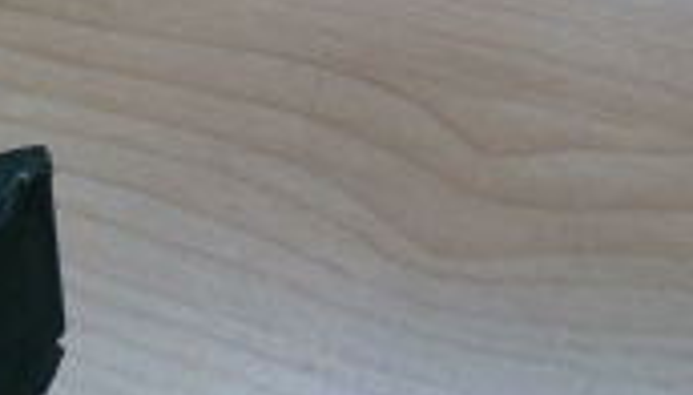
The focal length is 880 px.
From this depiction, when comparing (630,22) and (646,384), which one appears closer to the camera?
(646,384)

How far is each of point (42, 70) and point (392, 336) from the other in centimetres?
10.0

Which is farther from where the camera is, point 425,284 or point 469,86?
point 469,86

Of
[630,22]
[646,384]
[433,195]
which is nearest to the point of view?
[646,384]

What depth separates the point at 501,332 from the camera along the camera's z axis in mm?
158

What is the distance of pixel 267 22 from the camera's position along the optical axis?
0.199 meters

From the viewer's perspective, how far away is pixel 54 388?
154mm

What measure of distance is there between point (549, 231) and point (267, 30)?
7.8 centimetres

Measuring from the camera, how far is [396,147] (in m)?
0.180

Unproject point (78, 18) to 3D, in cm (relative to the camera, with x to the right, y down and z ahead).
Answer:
(-6.3, -4.2, 20.2)

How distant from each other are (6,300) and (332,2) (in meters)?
0.136

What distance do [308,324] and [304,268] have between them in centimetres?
1.1

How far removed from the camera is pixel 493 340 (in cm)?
15.7

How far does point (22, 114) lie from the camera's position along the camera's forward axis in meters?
0.187

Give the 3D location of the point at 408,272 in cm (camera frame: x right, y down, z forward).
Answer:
(1.1, 1.4, 16.5)

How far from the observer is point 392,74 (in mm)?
190

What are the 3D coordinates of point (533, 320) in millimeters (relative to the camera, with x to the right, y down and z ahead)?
(33, 22, 159)

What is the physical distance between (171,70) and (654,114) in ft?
0.340

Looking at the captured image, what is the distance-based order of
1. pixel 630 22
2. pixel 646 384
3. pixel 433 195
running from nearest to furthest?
pixel 646 384
pixel 433 195
pixel 630 22

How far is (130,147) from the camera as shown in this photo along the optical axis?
18.2 cm

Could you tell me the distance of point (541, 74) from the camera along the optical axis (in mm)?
188

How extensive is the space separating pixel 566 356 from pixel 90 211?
0.309ft
